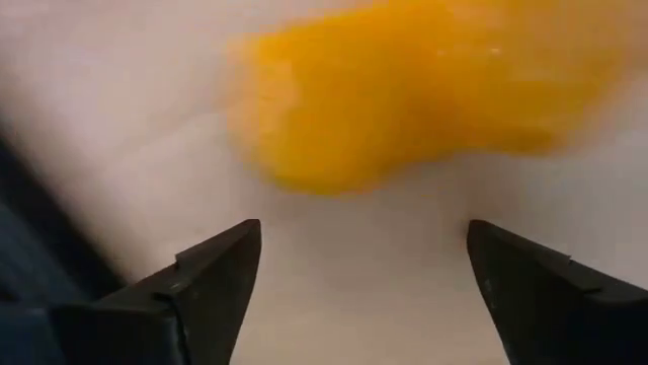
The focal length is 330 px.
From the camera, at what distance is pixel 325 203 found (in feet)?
0.377

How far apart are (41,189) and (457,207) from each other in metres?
0.152

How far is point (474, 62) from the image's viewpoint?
93mm

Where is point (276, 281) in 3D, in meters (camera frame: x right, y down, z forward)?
(-0.020, 0.038, 0.130)

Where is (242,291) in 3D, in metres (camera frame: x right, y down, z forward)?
(-0.023, 0.029, 0.090)

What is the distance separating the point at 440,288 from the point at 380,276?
0.076 feet

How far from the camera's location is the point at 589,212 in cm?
10.6

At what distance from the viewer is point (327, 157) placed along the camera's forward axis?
10.9 cm

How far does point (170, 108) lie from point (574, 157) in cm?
12.9

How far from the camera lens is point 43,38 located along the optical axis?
103 mm

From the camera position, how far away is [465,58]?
0.306ft

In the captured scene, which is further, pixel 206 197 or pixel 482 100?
pixel 206 197

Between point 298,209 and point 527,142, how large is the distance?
7.7 cm

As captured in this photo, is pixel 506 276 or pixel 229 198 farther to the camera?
pixel 229 198

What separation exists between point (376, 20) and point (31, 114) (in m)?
0.121

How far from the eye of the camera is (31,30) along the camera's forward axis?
0.102m

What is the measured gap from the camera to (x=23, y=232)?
11.4cm

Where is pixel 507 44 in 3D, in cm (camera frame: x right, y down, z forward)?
(5.1, -3.9, 9.1)

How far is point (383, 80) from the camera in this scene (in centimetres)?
9.8

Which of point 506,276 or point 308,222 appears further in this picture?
point 308,222

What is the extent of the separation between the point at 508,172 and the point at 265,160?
3.12 inches
